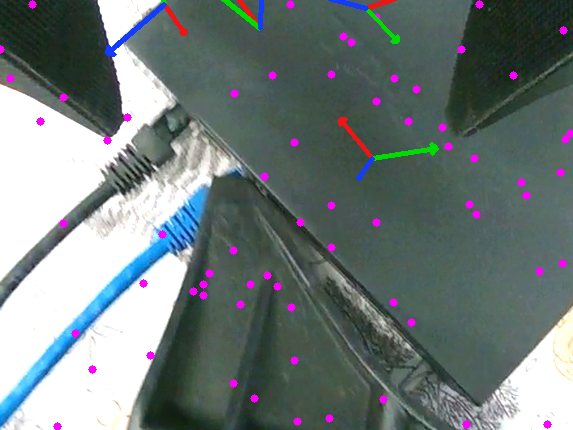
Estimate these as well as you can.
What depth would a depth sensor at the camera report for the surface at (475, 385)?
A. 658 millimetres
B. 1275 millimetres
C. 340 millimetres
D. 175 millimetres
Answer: D. 175 millimetres
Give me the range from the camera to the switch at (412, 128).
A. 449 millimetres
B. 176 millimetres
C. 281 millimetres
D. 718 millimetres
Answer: B. 176 millimetres
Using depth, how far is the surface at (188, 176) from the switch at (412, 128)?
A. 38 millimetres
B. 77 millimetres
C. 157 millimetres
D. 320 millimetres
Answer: B. 77 millimetres
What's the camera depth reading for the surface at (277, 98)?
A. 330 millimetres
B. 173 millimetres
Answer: B. 173 millimetres
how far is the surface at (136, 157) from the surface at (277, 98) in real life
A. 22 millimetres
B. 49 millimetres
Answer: B. 49 millimetres
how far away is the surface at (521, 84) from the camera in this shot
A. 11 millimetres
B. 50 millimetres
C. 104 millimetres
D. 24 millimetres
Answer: C. 104 millimetres
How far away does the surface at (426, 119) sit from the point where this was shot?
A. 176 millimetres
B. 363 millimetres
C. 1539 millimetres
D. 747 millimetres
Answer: A. 176 millimetres
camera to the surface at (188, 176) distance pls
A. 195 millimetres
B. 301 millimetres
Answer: A. 195 millimetres
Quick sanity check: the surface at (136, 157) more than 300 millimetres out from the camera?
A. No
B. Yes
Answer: A. No
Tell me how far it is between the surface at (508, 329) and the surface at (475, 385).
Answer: 20 millimetres
